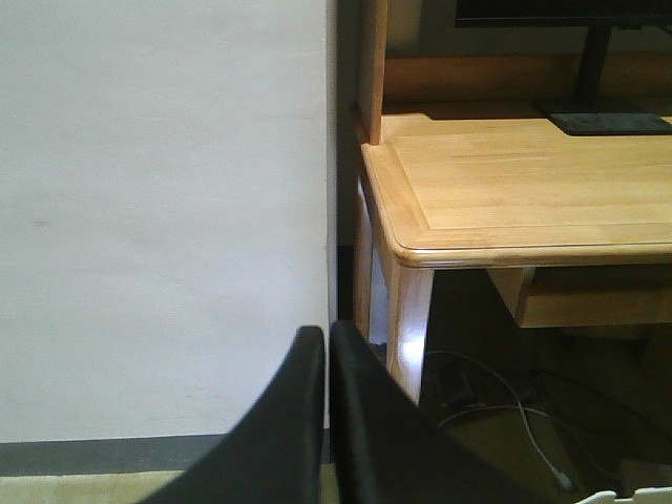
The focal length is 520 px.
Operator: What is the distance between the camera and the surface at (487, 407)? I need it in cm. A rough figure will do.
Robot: Roughly 128 cm.
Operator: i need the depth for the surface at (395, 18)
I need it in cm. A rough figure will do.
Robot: Roughly 95 cm.
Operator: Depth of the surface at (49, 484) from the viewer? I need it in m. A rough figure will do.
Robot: Roughly 1.10 m.
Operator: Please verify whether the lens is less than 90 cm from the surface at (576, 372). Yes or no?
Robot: No.
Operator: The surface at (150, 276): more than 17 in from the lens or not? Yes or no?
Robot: Yes.
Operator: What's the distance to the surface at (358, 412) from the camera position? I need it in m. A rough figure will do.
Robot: Roughly 0.08 m.
